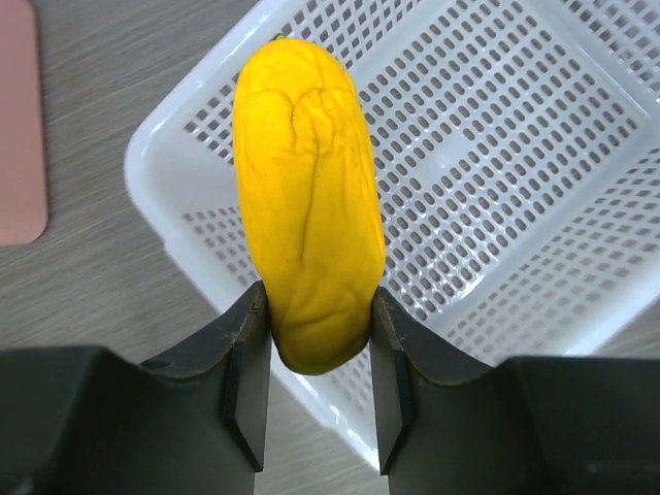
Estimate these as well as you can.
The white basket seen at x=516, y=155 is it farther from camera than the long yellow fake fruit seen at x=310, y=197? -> Yep.
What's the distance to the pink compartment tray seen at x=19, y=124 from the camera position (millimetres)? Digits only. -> 345
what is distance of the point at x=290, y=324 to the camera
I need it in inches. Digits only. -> 5.1
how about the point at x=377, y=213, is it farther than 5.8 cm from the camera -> Yep.
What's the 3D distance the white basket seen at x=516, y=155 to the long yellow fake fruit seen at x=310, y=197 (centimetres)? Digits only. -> 25.4
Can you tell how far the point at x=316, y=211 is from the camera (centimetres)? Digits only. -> 12.2
